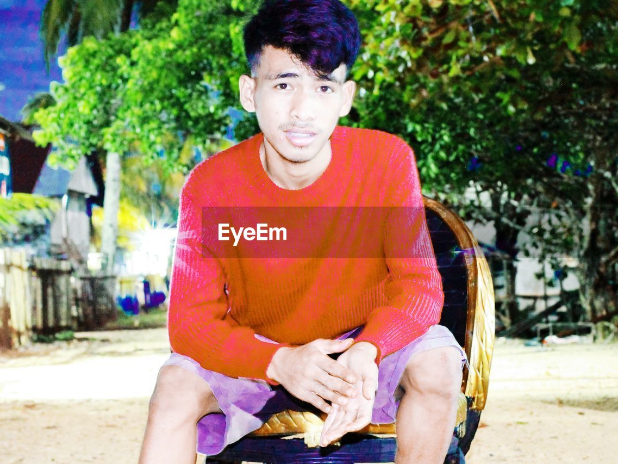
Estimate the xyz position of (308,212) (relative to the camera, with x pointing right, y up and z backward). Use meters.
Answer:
(0.00, 0.05, -2.06)

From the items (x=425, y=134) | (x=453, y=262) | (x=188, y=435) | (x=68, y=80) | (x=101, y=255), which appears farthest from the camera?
(x=101, y=255)

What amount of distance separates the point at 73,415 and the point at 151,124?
26.7 ft

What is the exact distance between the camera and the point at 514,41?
200 inches

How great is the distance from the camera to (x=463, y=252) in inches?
92.5

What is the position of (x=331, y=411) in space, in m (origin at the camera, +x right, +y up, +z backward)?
(0.05, -0.39, -1.74)

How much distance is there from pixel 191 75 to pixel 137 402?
6.94 meters

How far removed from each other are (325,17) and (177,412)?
1072mm

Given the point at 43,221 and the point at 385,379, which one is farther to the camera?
the point at 43,221

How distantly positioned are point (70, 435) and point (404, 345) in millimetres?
3369

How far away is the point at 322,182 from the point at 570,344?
27.8ft

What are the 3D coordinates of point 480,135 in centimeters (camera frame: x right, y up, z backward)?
(202, 114, -947)

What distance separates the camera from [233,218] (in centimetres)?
207

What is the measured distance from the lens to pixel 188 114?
40.0 feet

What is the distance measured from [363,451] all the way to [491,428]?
292 centimetres

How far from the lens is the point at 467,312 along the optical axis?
2248 millimetres

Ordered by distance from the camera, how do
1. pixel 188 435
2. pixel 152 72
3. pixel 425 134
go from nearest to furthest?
pixel 188 435 → pixel 425 134 → pixel 152 72

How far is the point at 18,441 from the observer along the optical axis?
4.50 metres

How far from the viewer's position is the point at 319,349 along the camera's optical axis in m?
1.77

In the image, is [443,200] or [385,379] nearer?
[385,379]

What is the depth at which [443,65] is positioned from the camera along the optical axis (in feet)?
20.6

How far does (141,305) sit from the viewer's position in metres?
19.0

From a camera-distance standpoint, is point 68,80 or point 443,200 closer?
point 443,200
